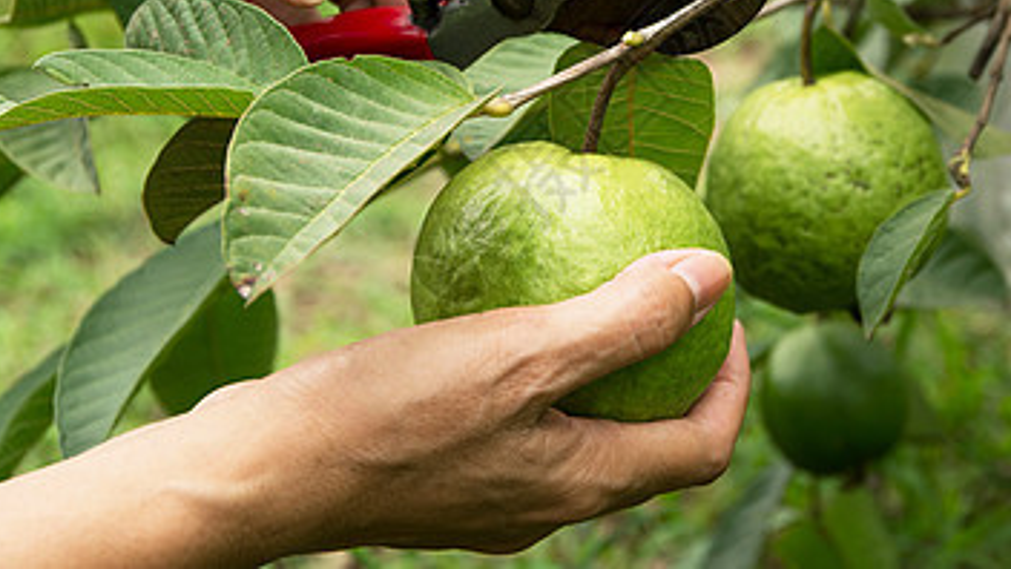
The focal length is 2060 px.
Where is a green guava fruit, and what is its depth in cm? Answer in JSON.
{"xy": [567, 257], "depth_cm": 56.2}
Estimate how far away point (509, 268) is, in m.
0.562
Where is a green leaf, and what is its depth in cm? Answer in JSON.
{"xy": [116, 90], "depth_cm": 52.1}
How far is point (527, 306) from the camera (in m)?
0.561
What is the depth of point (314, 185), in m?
0.499
